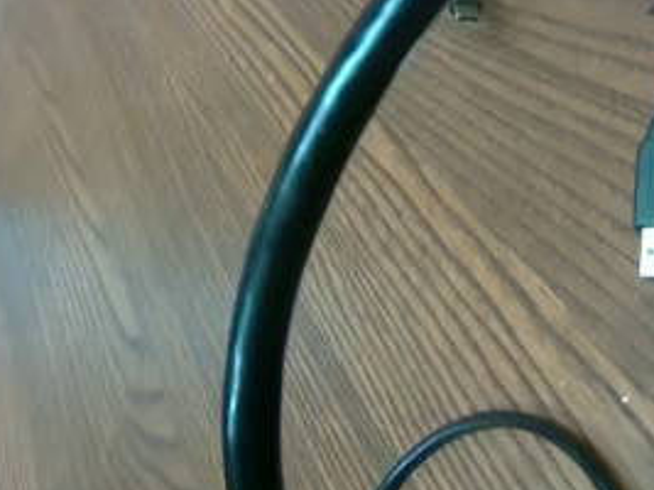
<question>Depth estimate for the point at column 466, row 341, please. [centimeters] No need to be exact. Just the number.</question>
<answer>24</answer>
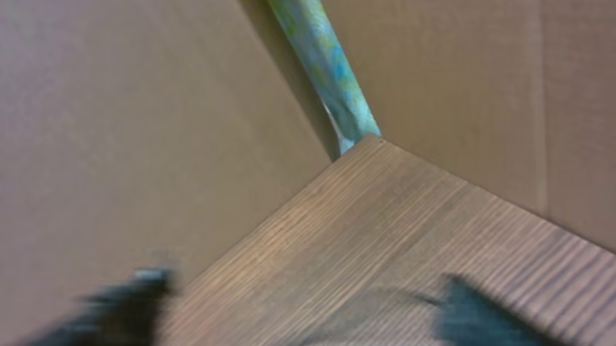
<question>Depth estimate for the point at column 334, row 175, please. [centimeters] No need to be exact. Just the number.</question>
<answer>44</answer>
